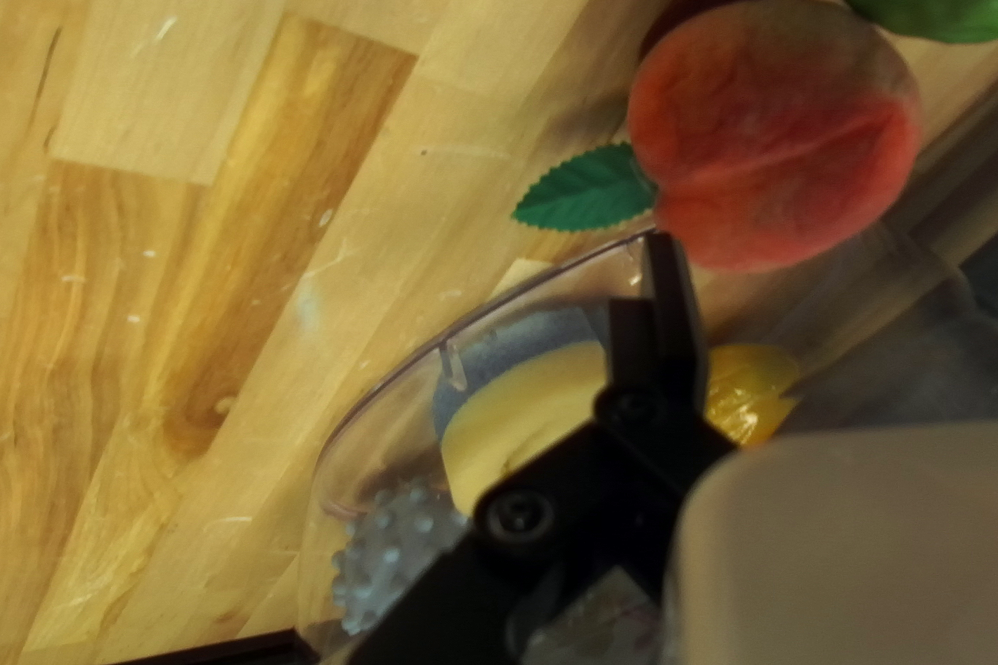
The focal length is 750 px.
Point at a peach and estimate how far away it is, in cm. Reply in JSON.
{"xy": [774, 115], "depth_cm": 17.6}
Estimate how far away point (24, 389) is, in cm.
22.3
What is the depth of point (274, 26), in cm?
17.0
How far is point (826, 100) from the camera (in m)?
0.172
